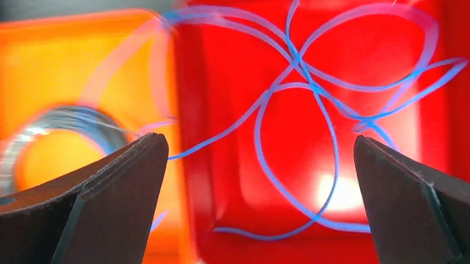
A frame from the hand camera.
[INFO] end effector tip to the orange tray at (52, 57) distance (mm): 223
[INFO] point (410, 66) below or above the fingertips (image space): above
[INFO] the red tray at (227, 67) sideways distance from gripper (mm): 27 left
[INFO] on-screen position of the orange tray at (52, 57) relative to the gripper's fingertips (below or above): above
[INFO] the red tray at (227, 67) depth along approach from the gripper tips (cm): 10.4
